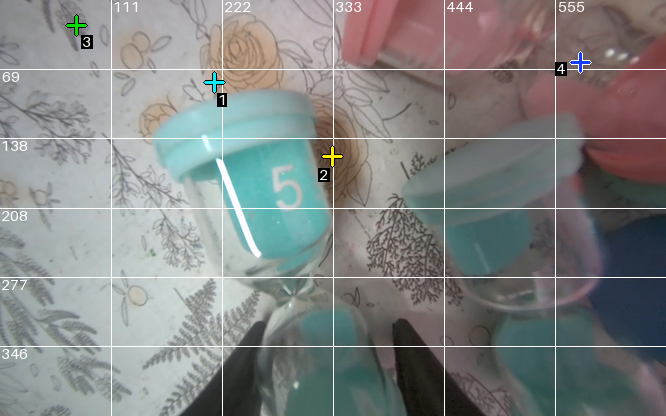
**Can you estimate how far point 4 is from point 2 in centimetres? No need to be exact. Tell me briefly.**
Roughly 10 cm in a straight line.

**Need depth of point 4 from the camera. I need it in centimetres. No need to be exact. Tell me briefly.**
Approximately 9 cm.

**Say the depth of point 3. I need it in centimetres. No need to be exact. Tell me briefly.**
I'd say 9 cm.

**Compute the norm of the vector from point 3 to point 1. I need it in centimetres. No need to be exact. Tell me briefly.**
Roughly 5 cm in a straight line.

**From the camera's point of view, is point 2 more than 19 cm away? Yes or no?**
no

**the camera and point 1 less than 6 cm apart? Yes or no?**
no

